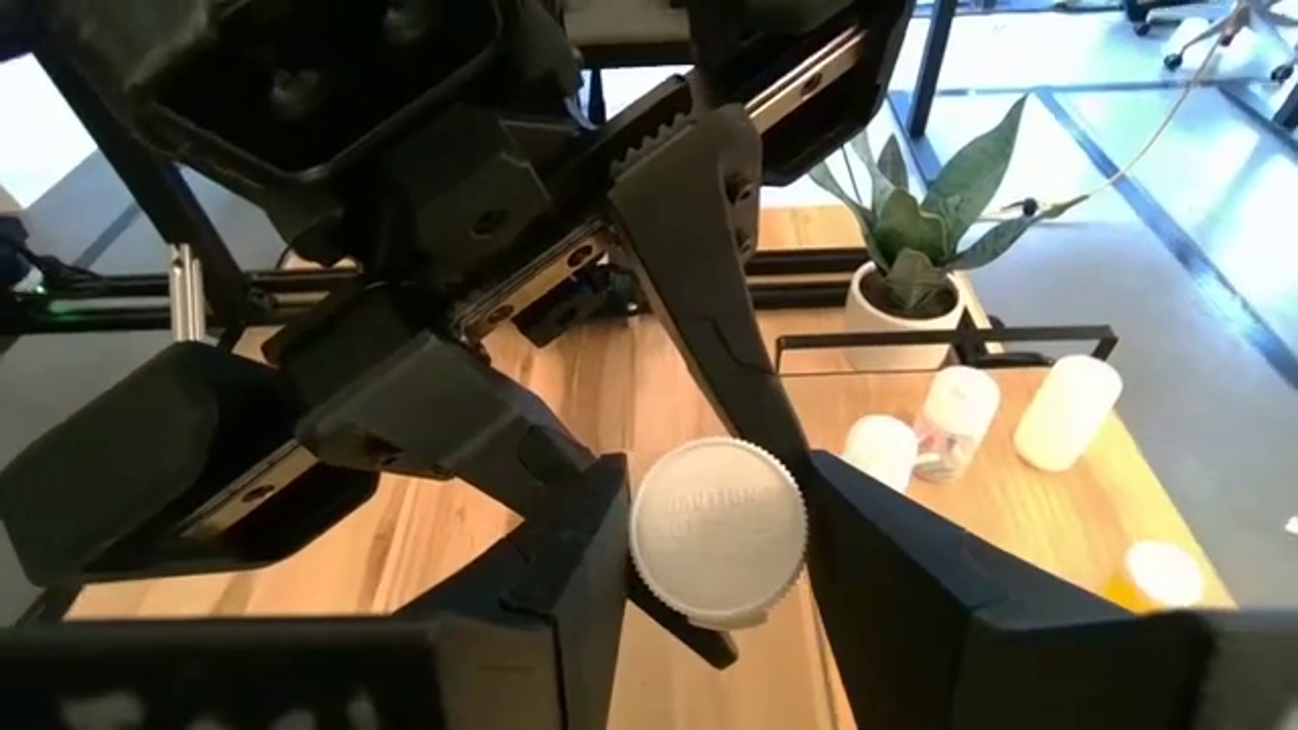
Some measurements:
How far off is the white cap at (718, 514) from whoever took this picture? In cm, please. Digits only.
9.7
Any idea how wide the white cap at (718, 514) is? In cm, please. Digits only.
2.6
